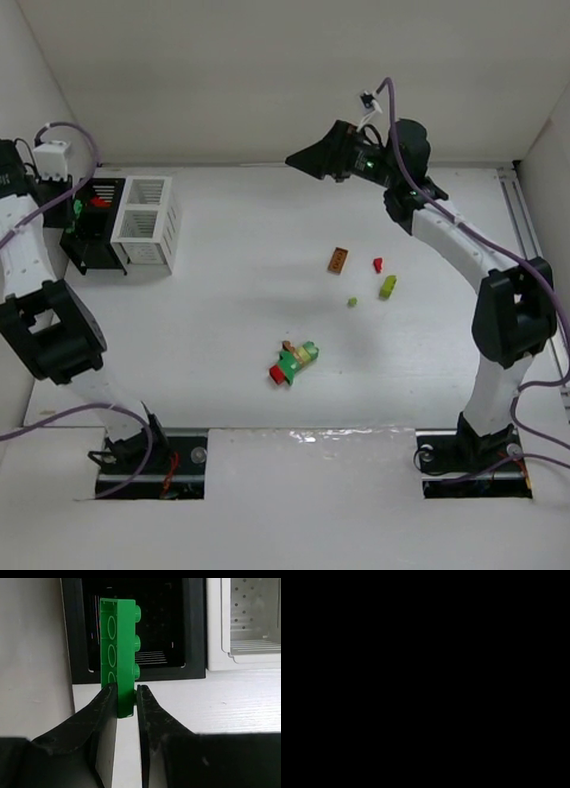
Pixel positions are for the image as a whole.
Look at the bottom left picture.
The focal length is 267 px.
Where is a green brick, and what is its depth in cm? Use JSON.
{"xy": [119, 646], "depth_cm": 13.5}
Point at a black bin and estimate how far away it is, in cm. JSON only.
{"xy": [70, 629], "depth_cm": 20.6}
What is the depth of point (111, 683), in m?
0.14
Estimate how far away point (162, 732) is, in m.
0.08
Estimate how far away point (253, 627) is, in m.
0.30
